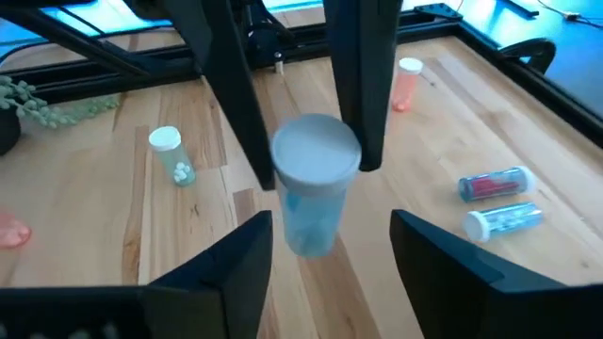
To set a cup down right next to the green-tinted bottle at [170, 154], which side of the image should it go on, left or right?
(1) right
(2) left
(2) left

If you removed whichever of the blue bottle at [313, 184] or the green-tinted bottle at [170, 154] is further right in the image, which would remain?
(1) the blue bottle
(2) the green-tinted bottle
(2) the green-tinted bottle

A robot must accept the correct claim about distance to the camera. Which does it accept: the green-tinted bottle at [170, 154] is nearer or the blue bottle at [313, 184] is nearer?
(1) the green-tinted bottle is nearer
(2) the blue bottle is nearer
(2) the blue bottle is nearer

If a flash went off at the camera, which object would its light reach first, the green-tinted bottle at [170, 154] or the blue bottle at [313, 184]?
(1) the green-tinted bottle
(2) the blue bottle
(2) the blue bottle

